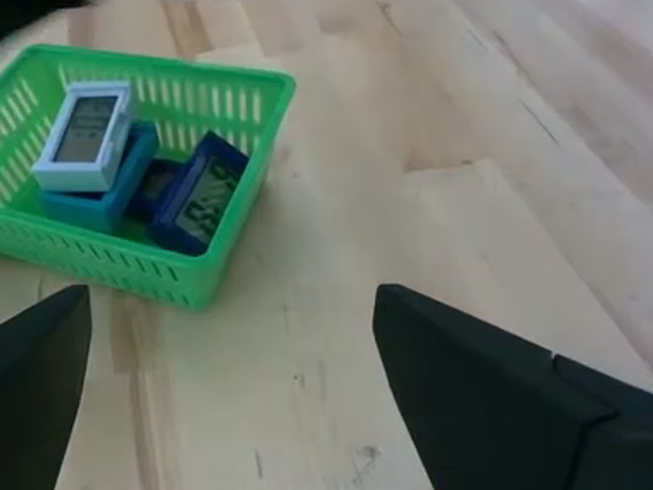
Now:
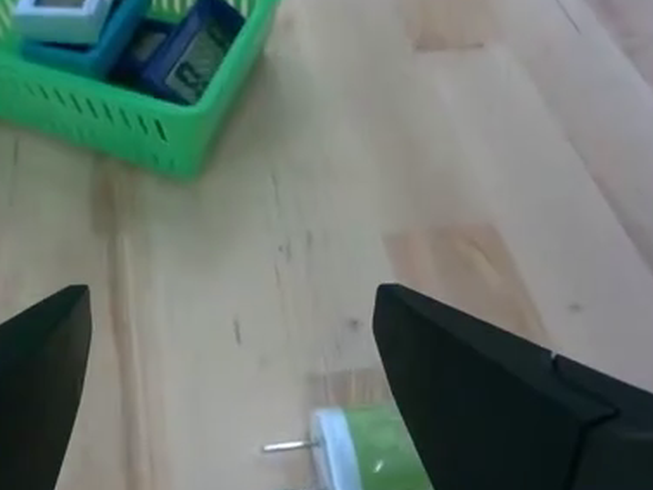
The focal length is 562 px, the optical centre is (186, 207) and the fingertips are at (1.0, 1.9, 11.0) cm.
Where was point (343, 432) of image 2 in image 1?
out of view
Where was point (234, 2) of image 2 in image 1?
[234, 142]
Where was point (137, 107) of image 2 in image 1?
[150, 256]
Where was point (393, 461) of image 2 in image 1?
out of view
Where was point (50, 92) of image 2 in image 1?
[71, 242]
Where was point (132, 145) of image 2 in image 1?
[147, 285]
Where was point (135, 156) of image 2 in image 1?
[151, 293]
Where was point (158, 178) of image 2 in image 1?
[174, 311]
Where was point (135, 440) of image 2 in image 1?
out of view
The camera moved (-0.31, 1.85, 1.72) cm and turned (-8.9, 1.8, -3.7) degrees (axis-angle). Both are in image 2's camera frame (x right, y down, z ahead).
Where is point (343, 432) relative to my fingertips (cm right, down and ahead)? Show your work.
Same point in image 1: out of view, so can't triangulate
Depth by eye: about 14.5 cm
Right of the camera = (x - centre x) * depth / focal length = (343 - 186) * 14.5 / 562 = 4.1 cm
Down from the camera = (y - centre y) * depth / focal length = (432 - 207) * 14.5 / 562 = 5.8 cm
Offset = (right, down, depth) - fingertips = (4.1, 5.8, 14.5) - (1.0, 1.9, 11.0) = (3.1, 3.9, 3.5) cm
Between the fingers? no
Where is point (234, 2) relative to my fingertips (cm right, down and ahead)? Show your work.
Same point in image 1: (234, 142)
Lens distortion: small
Without the rotation = (234, 142) rotated by (8.9, -1.8, 3.7) degrees = (225, 54)
Shift in y = 54 - 2 = 52 px
Pixels from centre = 54 - 207 = -153 px
Depth = (focal length * move down - pixels from centre * move ahead) / shift = (562 * 1.85 - (-153) * 1.72) / 52 = (1039.7 - (-263.16)) / 52 = 1302.86 / 52 = 25.1 cm
Right of the camera = (x - centre x) * depth / focal length = (234 - 186) * 25.1 / 562 = 2.1 cm
Down from the camera = (y - centre y) * depth / focal length = (2 - 207) * 25.1 / 562 = -9.2 cm
Offset = (right, down, depth) - fingertips = (2.1, -9.2, 25.1) - (1.0, 1.9, 11.0) = (1.1, -11.1, 14.1) cm
Between the fingers? no
